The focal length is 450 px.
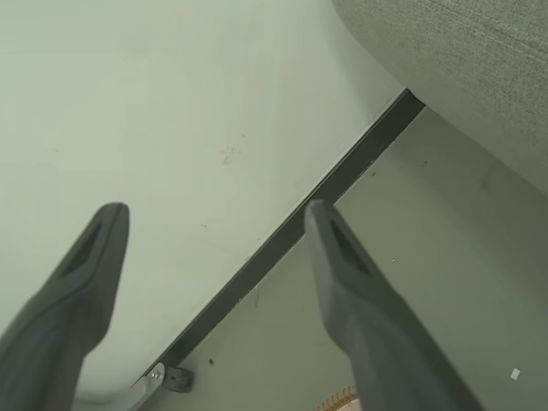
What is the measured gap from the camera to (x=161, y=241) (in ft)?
2.344

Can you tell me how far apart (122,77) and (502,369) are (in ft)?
1.765

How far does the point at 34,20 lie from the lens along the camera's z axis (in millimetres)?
470

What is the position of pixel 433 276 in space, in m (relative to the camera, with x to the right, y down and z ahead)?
(0.198, 0.090, 0.583)

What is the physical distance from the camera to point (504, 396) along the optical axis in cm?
47.3

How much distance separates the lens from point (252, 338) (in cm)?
78.7

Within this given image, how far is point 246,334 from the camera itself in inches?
31.55

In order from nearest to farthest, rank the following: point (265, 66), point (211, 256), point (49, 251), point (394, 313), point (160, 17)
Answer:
1. point (394, 313)
2. point (160, 17)
3. point (265, 66)
4. point (49, 251)
5. point (211, 256)

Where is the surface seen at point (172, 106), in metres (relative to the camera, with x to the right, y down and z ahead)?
(-0.134, -0.130, 0.578)

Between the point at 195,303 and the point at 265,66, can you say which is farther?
the point at 195,303

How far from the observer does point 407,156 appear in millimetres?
683

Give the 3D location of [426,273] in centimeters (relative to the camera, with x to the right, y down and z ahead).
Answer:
(19.2, 8.8, 59.2)

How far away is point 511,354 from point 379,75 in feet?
1.245

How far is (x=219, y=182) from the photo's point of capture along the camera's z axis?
675 millimetres

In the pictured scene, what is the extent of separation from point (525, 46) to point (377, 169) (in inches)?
19.25

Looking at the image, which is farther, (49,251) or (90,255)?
(49,251)

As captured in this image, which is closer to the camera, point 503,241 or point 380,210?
point 503,241

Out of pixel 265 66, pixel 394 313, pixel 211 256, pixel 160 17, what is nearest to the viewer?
pixel 394 313

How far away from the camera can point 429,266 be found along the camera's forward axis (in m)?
0.591

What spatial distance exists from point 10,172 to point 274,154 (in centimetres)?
36.6

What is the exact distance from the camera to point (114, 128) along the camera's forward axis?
0.575m

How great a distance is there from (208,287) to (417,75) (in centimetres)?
55.9

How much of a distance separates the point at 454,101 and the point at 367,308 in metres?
0.294
